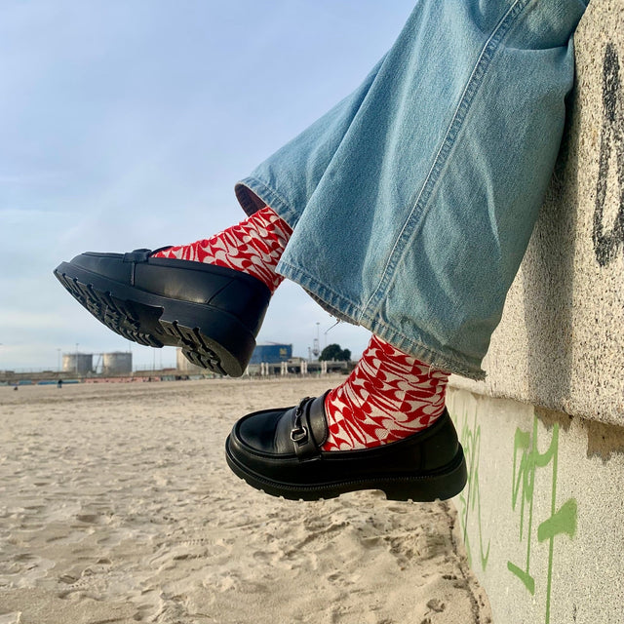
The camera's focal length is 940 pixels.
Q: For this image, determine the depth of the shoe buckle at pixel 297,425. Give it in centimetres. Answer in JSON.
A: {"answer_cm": 106.6}
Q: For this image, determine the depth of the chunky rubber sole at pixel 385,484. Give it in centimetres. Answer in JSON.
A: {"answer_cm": 104.7}
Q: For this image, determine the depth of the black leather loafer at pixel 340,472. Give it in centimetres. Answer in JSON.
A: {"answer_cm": 104.0}
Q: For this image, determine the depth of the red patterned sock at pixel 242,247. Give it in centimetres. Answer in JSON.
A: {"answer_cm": 105.8}
